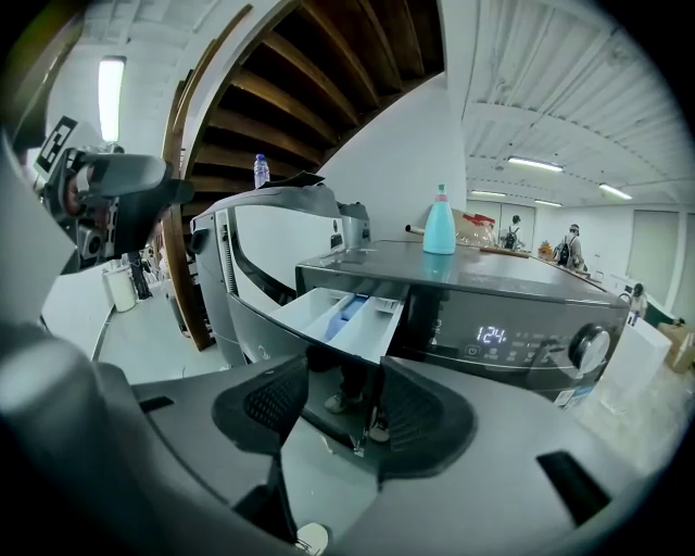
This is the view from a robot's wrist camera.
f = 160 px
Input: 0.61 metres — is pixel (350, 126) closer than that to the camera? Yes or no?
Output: No
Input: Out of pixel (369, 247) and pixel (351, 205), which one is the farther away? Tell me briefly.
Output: Pixel (351, 205) is the farther one.
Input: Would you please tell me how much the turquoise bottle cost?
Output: Sorry, the photo can't tell me that.
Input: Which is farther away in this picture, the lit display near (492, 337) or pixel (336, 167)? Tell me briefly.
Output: Pixel (336, 167) is more distant.
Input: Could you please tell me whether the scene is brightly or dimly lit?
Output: Brightly lit overall
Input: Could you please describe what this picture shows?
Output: A wide-angle view past a dark gripper shows a grey washing machine with its detergent drawer open and a turquoise bottle on top, in a white room with a wooden staircase and a few people in the background.
